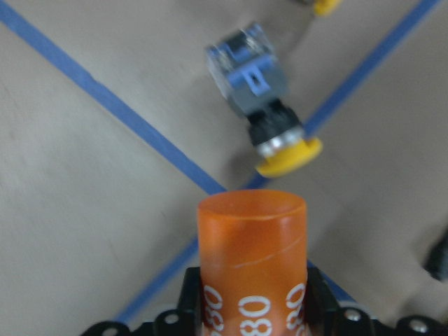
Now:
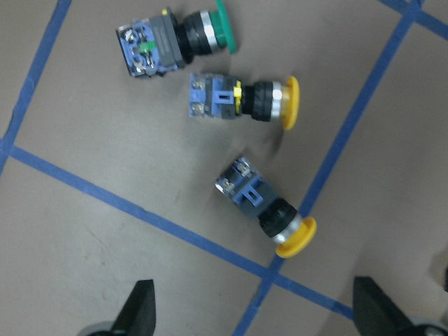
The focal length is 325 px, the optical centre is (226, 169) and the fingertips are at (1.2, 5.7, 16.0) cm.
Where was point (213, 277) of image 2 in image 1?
[161, 191]
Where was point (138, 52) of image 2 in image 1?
out of view
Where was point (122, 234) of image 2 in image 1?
[51, 101]
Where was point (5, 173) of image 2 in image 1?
out of view
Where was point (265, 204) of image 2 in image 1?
[266, 99]
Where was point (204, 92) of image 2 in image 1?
out of view
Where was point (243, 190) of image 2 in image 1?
[246, 70]
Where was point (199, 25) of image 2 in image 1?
out of view
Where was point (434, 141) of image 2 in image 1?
out of view
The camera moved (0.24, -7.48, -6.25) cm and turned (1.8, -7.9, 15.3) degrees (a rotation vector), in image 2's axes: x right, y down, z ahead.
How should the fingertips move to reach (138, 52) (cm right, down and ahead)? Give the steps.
In image 1: out of view, so can't triangulate
Estimated depth ≈ 22.5 cm
Right of the camera = (x - centre x) × depth / focal length = (138 - 226) × 22.5 / 325 = -6.1 cm
Down from the camera = (y - centre y) × depth / focal length = (52 - 169) × 22.5 / 325 = -8.1 cm
Offset = (right, down, depth) - fingertips = (-6.1, -8.1, 22.5) - (1.2, 5.7, 16.0) = (-7.3, -13.8, 6.5) cm
Between the fingers? no
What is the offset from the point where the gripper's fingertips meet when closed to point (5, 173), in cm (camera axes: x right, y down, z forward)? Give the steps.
In image 1: out of view, so can't triangulate
Estimated depth ≈ 26.4 cm
Right of the camera = (x - centre x) × depth / focal length = (5 - 226) × 26.4 / 325 = -18.0 cm
Down from the camera = (y - centre y) × depth / focal length = (173 - 169) × 26.4 / 325 = 0.3 cm
Offset = (right, down, depth) - fingertips = (-18.0, 0.3, 26.4) - (1.2, 5.7, 16.0) = (-19.2, -5.4, 10.4) cm
Between the fingers? no
